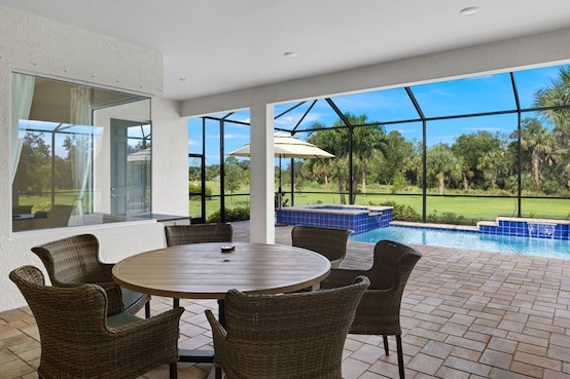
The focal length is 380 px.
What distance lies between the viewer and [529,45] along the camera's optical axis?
4110mm

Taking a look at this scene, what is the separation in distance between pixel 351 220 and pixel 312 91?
12.3 feet

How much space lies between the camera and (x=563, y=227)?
329 inches

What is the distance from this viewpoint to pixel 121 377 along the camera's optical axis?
1624 millimetres

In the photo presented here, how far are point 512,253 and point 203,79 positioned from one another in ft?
19.8

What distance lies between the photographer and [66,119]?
414 centimetres

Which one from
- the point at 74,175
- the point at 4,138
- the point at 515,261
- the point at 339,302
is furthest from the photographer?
the point at 515,261

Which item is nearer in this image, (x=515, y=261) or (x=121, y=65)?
(x=121, y=65)

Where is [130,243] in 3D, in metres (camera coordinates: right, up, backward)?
(-1.86, -0.66, -4.60)

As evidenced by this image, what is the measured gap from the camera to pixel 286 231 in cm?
879

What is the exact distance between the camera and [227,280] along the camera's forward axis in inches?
75.6

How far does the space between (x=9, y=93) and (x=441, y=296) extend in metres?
4.72

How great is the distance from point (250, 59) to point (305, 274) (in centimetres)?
387

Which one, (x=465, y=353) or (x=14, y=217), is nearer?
(x=465, y=353)

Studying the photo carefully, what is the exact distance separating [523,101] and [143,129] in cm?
750

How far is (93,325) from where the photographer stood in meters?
1.51

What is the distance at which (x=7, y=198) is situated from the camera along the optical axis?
143 inches

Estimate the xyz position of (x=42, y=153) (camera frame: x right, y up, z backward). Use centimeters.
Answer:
(-252, 38, -396)

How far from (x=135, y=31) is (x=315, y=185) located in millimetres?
8966

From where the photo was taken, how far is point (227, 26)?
13.1ft

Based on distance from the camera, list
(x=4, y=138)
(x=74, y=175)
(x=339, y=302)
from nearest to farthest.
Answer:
(x=339, y=302)
(x=4, y=138)
(x=74, y=175)

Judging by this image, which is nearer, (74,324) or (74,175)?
(74,324)

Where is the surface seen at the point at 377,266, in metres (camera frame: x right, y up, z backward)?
(0.64, -0.53, -2.59)
